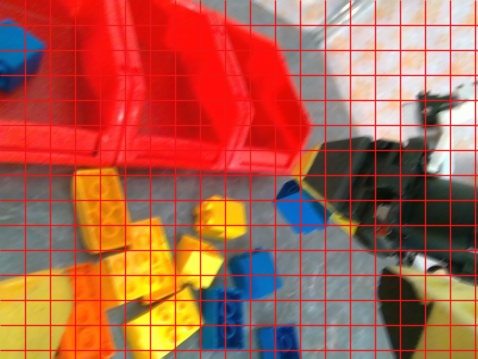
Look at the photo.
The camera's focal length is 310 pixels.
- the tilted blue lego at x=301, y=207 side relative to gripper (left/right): Right.
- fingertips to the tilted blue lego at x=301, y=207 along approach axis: 0.15 m.
